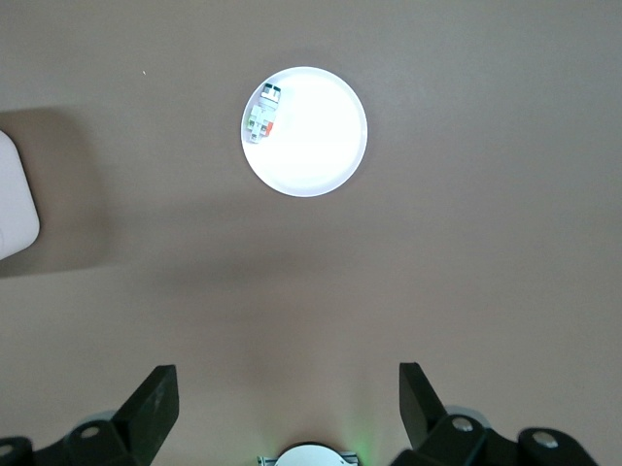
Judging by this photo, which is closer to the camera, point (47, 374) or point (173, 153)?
point (173, 153)

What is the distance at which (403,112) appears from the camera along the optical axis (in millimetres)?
550

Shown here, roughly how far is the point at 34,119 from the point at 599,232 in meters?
0.89

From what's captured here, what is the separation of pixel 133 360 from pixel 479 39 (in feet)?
2.49

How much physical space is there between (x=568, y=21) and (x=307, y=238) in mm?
477

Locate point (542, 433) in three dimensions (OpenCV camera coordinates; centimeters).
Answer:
(6.0, 5.2, 9.7)

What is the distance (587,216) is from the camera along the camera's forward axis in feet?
1.91

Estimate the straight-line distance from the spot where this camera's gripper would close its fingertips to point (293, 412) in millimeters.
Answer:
583

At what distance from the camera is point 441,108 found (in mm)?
548

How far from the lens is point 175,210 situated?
1.953 ft

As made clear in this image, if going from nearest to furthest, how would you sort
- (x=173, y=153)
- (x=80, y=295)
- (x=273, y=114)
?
(x=273, y=114), (x=173, y=153), (x=80, y=295)

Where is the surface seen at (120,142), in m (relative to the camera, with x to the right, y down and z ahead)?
(-0.294, -0.141, 0.571)

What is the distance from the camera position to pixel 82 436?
3.99 inches

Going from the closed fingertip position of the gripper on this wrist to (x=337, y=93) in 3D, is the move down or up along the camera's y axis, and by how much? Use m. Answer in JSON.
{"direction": "up", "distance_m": 0.263}

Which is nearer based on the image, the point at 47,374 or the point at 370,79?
the point at 370,79

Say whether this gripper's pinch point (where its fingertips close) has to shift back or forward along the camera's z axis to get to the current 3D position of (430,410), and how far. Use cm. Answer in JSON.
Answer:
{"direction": "back", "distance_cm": 5.0}

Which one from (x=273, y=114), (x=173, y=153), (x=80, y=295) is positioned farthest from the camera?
(x=80, y=295)

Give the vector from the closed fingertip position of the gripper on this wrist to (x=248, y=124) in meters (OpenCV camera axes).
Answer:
(-0.080, -0.214, 0.364)

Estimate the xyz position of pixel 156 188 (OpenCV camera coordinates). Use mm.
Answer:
(-245, -72, 588)

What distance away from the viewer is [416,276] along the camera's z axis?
612 millimetres

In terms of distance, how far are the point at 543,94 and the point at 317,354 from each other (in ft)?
1.76

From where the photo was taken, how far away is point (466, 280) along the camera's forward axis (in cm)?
61.1

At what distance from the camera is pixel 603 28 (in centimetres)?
51.6

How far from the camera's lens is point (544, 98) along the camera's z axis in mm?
540

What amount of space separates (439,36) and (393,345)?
48.5 centimetres

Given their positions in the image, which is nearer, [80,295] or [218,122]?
[218,122]

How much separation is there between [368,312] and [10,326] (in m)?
0.63
